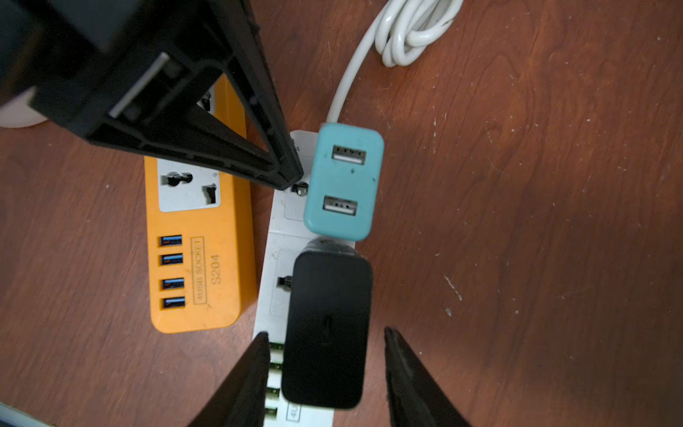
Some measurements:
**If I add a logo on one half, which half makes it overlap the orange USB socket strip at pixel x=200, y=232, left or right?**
Left.

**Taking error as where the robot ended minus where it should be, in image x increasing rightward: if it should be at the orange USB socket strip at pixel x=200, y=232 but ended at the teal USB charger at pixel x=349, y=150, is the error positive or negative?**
Positive.

